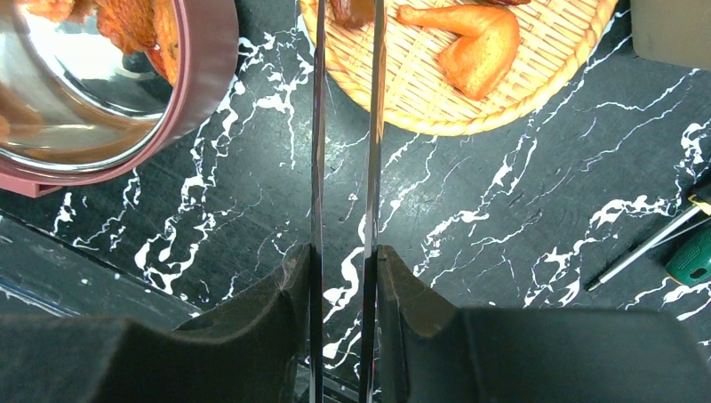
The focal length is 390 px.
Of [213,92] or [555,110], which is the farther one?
[555,110]

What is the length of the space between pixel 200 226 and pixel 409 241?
0.535 ft

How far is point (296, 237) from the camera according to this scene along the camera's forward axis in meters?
0.30

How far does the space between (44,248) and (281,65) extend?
9.87 inches

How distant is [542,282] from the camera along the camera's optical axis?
312 mm

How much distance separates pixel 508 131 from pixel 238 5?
19.3cm

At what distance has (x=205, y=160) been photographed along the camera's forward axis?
0.28 m

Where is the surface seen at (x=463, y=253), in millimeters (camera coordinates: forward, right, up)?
(304, 86, -42)

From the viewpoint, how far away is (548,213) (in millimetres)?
288

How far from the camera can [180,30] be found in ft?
0.52

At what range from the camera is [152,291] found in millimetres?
332

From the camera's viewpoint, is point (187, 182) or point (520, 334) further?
point (187, 182)

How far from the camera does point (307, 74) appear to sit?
25.3 centimetres

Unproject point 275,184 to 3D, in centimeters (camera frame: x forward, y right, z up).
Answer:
(28.5, -5.8, 1.2)

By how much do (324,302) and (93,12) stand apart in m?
0.26

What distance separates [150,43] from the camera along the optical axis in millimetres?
208

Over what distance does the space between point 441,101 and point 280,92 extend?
10.6 cm

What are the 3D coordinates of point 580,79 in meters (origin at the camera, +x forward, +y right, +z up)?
(0.248, 0.148, 0.080)

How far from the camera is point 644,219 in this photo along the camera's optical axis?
0.29m

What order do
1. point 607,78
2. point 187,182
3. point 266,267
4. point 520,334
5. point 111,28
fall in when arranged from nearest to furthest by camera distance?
point 520,334, point 111,28, point 607,78, point 187,182, point 266,267

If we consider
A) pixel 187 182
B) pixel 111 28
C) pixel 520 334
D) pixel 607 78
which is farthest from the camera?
pixel 187 182

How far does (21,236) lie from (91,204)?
2.90 inches
